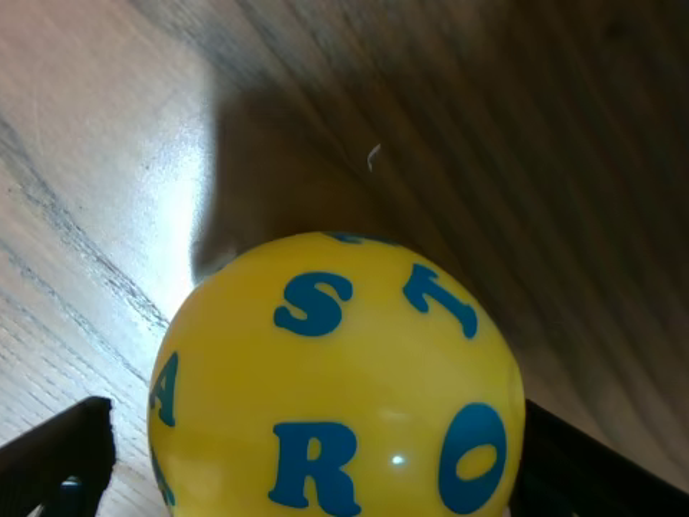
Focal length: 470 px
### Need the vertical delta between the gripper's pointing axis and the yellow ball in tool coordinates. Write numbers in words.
Three centimetres up.

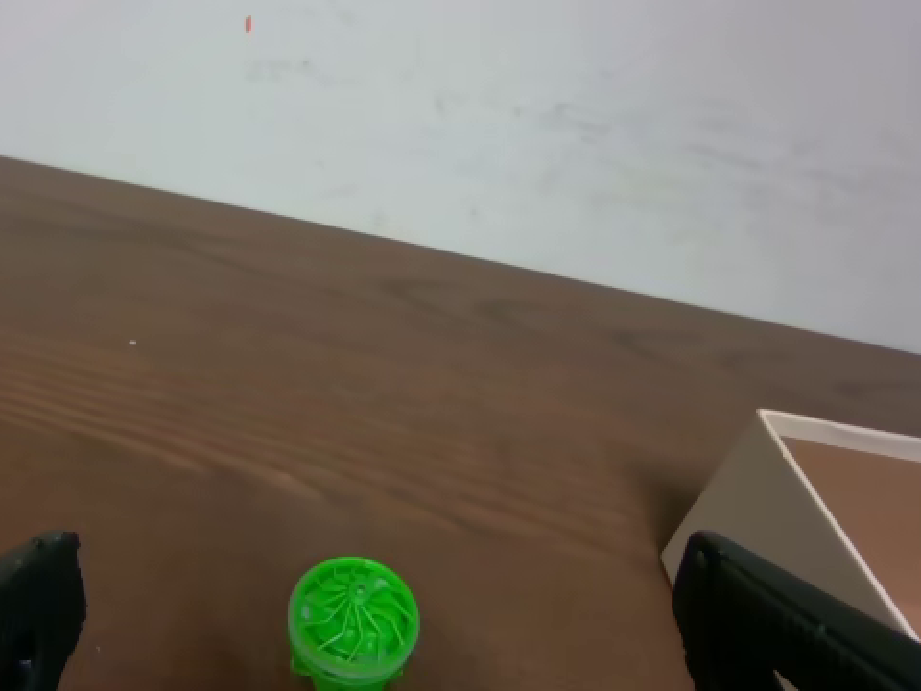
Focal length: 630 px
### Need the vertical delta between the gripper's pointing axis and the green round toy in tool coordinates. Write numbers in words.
Thirteen centimetres down.

